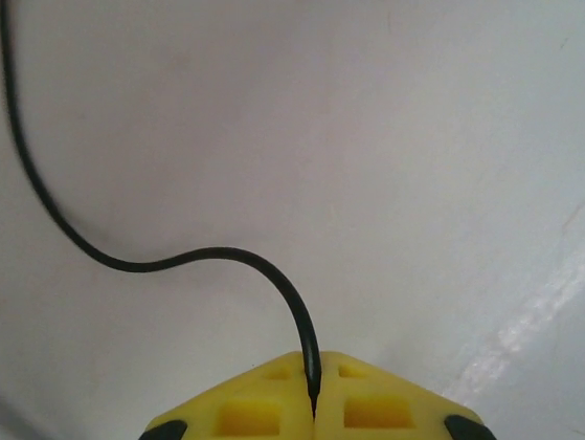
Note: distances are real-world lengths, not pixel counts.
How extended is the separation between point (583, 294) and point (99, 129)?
167 mm

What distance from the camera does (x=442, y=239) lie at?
128 mm

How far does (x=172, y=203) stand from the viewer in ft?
0.46

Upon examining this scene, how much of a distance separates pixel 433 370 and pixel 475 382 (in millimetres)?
14

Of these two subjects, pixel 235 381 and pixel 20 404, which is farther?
pixel 20 404

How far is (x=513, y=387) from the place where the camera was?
12.6 centimetres

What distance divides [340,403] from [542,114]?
10.7 centimetres

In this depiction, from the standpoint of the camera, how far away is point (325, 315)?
13.4 cm

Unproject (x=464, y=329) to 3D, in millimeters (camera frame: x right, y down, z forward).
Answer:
(54, 35, 128)

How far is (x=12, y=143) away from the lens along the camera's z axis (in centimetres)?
14.9

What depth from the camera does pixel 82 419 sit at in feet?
0.49

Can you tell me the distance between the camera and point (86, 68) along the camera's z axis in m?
0.14

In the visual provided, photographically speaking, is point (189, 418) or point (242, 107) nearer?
point (189, 418)

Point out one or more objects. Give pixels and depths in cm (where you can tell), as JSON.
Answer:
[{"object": "white table", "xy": [445, 128], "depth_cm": 12.7}, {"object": "black cable", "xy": [132, 265]}]

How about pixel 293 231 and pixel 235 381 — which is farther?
pixel 293 231

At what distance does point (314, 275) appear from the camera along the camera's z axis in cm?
13.4

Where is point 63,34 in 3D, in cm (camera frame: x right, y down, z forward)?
(-7.9, -6.4, 14.5)

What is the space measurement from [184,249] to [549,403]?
0.13 m
